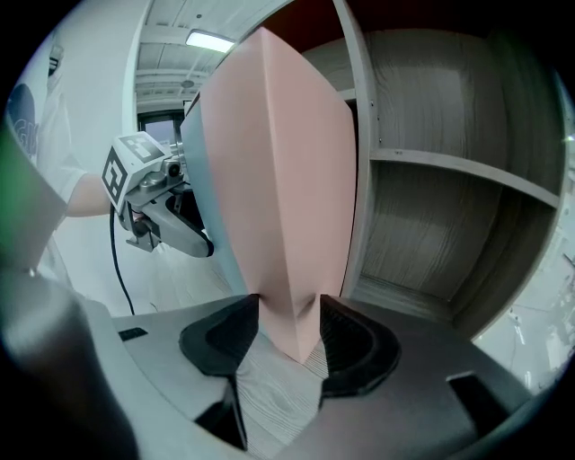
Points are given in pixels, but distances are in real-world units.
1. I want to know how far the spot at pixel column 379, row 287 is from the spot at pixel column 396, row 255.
8.7 cm
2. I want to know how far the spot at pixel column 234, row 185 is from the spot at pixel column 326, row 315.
10.5 cm
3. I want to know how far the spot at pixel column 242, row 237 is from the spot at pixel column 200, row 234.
7.7 cm
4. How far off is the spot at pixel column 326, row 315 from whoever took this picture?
8.3 cm
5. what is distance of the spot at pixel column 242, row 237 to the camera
9.4 cm
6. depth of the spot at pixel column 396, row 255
24.5 cm
